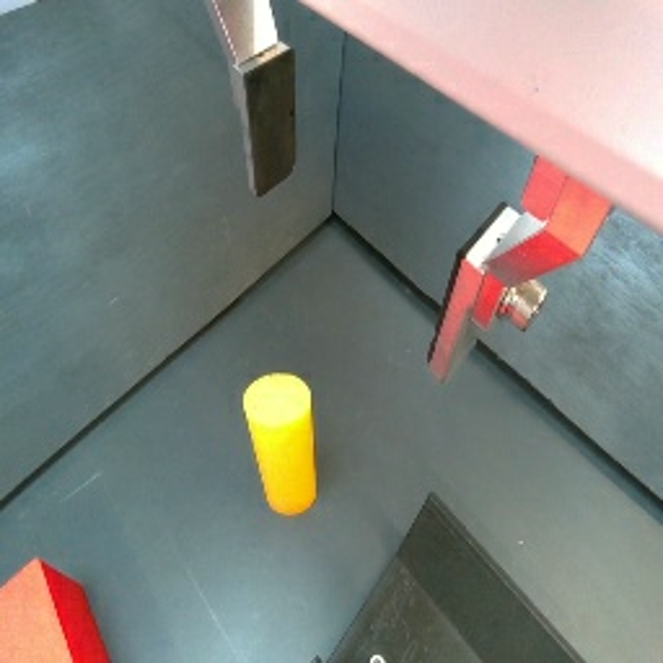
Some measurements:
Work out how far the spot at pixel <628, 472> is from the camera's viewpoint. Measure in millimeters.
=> ~293mm
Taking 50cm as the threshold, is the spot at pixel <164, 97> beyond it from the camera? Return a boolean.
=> false
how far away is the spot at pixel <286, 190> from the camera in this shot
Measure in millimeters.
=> ~381mm
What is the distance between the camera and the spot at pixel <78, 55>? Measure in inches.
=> ~11.4in
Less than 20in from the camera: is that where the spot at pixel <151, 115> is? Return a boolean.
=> true
